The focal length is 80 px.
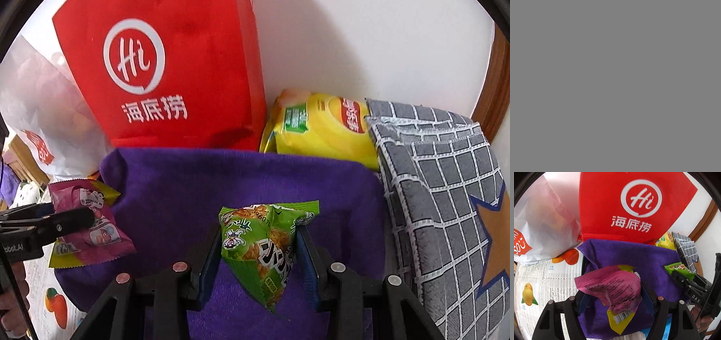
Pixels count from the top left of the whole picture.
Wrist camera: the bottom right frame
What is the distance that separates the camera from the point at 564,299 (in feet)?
0.43

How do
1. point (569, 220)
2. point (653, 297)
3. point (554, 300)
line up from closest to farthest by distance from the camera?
point (653, 297), point (554, 300), point (569, 220)

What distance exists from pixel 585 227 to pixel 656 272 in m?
0.23

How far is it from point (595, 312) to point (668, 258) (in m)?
0.29

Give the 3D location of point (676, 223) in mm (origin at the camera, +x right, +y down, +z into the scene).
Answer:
(328, -208, 297)

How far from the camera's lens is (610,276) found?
8.9cm

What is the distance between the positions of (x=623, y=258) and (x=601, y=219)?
4.49 inches

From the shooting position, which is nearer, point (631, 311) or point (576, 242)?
point (631, 311)

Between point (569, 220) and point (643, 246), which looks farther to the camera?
point (643, 246)

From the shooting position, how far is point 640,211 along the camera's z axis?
13.1cm

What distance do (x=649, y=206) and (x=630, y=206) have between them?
3.9 cm

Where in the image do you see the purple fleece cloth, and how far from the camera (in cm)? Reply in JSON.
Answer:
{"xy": [630, 254], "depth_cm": 22.1}

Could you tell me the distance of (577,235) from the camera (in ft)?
0.63

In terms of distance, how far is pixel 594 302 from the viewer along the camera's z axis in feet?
0.47

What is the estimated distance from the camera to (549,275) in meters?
0.14

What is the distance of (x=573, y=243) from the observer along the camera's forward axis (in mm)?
188

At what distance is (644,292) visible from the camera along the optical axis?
0.286 ft

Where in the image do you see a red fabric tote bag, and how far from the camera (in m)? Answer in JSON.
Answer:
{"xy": [617, 204], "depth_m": 0.116}

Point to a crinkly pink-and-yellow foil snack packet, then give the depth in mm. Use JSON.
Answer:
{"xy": [609, 288], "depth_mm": 82}

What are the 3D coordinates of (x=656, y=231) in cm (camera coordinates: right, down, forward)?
(10.6, -8.1, 17.9)
